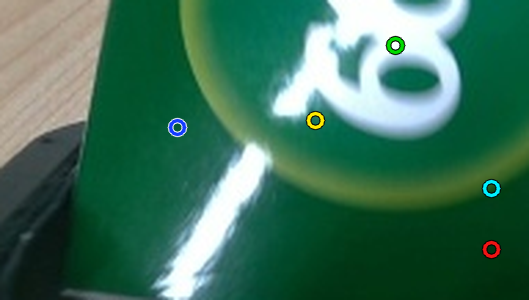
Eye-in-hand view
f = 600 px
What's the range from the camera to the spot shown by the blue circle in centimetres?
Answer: 7.7 centimetres.
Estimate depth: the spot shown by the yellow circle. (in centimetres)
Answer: 7.5 centimetres.
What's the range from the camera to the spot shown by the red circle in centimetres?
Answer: 7.2 centimetres.
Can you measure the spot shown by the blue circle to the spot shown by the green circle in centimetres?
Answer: 3.0 centimetres.
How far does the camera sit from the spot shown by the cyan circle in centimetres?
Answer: 7.3 centimetres.
